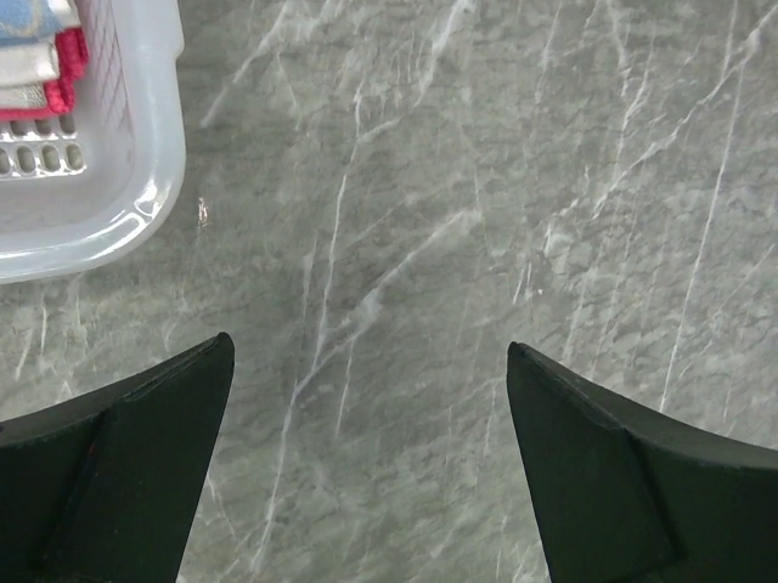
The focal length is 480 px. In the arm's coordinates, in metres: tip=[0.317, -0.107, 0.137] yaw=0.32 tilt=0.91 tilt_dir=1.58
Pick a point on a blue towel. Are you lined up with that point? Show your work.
Blue towel: at (28, 21)
Where the gripper would land, going straight down: (296, 319)
Gap right in the image ≈ -0.107 m
Gap up in the image ≈ 0.116 m
Image right, in the arm's axes = (cos(yaw), sin(yaw)) = (cos(0.32), sin(0.32)) = (0.949, 0.315)
Image up, in the arm's axes = (-sin(yaw), cos(yaw)) = (-0.315, 0.949)
Move = gap right · image right + gap up · image up = -0.107 · (0.949, 0.315) + 0.116 · (-0.315, 0.949) = (-0.138, 0.076) m
Goal = tip + move = (0.317, -0.107) + (-0.138, 0.076) = (0.179, -0.031) m
Distance to move = √((-0.138)² + 0.076²) = 0.158 m
Lined up (within 0.02 m)? 0.158 ≥ 0.02, so no
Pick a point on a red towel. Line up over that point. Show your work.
Red towel: at (71, 43)
Where the gripper would land, going straight down: (296, 319)
Gap right in the image ≈ -0.101 m
Gap up in the image ≈ 0.122 m
Image right, in the arm's axes = (cos(yaw), sin(yaw)) = (cos(0.32), sin(0.32)) = (0.949, 0.315)
Image up, in the arm's axes = (-sin(yaw), cos(yaw)) = (-0.315, 0.949)
Move = gap right · image right + gap up · image up = -0.101 · (0.949, 0.315) + 0.122 · (-0.315, 0.949) = (-0.134, 0.084) m
Goal = tip + move = (0.317, -0.107) + (-0.134, 0.084) = (0.183, -0.023) m
Distance to move = √((-0.134)² + 0.084²) = 0.158 m
Lined up already (within 0.02 m)? 0.158 ≥ 0.02, so no
